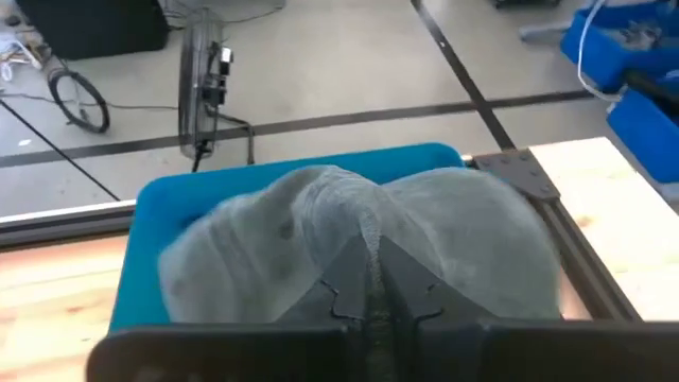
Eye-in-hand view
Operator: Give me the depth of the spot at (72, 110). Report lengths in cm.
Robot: 159.9 cm
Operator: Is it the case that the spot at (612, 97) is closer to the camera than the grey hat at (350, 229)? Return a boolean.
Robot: False
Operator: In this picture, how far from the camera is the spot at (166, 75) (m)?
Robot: 1.807 m
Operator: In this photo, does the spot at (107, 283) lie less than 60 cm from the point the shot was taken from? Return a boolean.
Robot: True
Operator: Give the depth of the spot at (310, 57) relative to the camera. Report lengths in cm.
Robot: 196.1 cm
